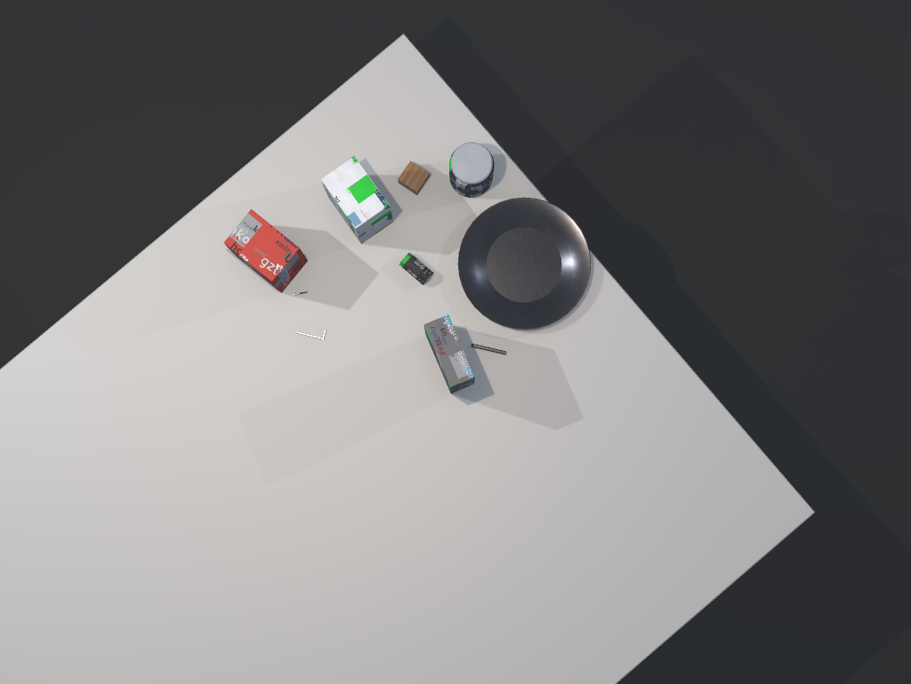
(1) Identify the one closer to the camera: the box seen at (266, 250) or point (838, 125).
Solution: The box seen at (266, 250).
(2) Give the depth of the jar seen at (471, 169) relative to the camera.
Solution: ~287 centimeters.
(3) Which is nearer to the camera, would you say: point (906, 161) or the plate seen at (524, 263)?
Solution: The plate seen at (524, 263).
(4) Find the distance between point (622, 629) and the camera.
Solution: ~294 centimeters.
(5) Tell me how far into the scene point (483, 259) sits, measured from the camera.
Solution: ~298 centimeters.
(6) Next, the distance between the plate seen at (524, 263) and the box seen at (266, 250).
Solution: ~42 centimeters.
